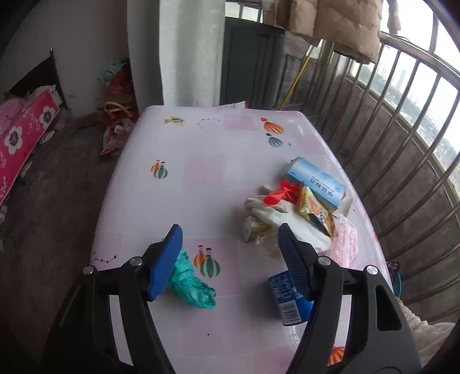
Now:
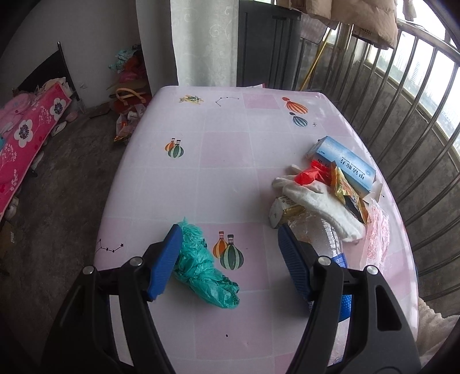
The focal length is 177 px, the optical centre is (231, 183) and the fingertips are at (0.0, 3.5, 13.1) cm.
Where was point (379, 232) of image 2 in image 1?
[346, 244]
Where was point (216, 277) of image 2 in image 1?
[196, 283]
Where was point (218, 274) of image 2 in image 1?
[198, 281]
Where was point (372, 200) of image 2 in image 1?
[339, 215]
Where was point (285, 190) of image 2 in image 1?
[254, 210]
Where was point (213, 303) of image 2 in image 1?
[193, 305]
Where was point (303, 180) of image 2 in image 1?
[269, 202]
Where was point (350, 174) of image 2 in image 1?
[319, 192]
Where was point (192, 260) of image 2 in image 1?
[176, 269]
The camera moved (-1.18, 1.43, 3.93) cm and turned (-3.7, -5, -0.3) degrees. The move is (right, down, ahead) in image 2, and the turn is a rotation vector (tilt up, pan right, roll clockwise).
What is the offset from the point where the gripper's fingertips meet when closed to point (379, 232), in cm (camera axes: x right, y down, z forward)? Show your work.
Match in image 1: (346, 244)
Lens distortion: too large to triangulate
Estimated depth ≈ 20.8 cm
Right of the camera ≈ 24.7 cm
Down from the camera ≈ 8.2 cm
From the fingertips = (right, down, depth) - fingertips = (24.7, 8.2, 20.8) - (0.0, 3.5, 13.1) = (24.7, 4.7, 7.7) cm
Is that point where the fingertips would close? no
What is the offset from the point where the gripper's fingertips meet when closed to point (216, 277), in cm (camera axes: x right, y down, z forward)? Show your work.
Match in image 1: (196, 283)
Lens distortion: too large to triangulate
Estimated depth ≈ 17.6 cm
Right of the camera ≈ -1.6 cm
Down from the camera ≈ 10.4 cm
From the fingertips = (right, down, depth) - fingertips = (-1.6, 10.4, 17.6) - (0.0, 3.5, 13.1) = (-1.6, 6.9, 4.5) cm
Is that point where the fingertips would close? no
